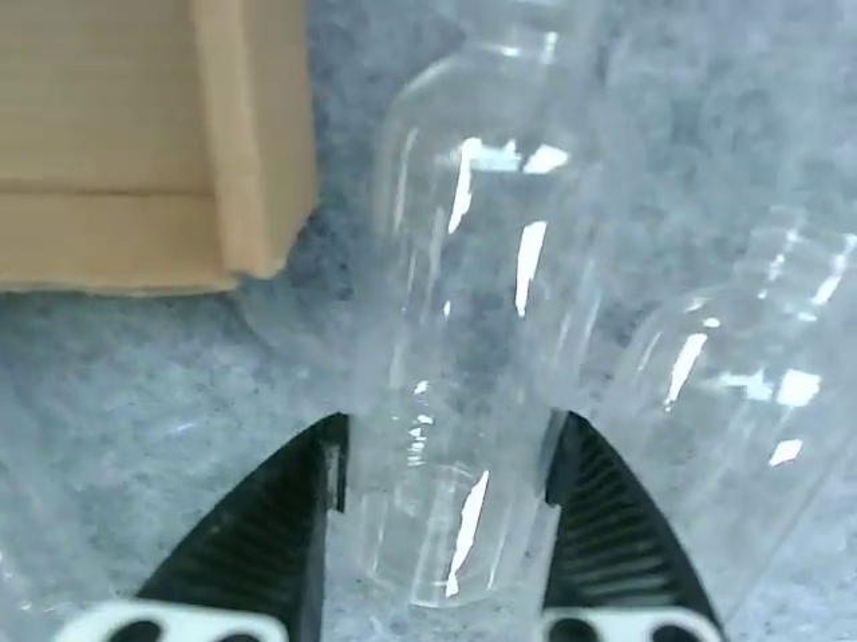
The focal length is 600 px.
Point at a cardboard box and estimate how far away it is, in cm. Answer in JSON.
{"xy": [158, 154], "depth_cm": 11.6}
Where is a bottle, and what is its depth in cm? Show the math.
Pixel: (484, 290)
Edge pixels: (364, 289), (594, 313)
Size in pixels = √((594 - 364)² + (313 - 289)²) = 231 px
Actual size ≈ 4.9 cm
Distance from the camera = focal length × actual size / size in pixels = 600 × 4.9 / 231 = 12.7 cm
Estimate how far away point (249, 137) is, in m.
0.072
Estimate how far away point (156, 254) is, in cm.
9.0
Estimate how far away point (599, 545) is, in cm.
8.9
